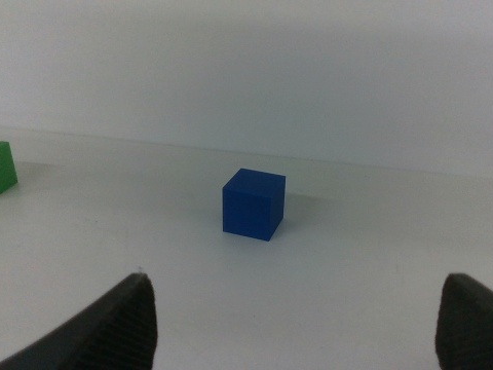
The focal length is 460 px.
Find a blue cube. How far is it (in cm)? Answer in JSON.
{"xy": [254, 190], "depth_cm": 44.9}
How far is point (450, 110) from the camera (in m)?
0.58
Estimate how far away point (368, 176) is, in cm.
60.9
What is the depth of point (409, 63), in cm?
56.8
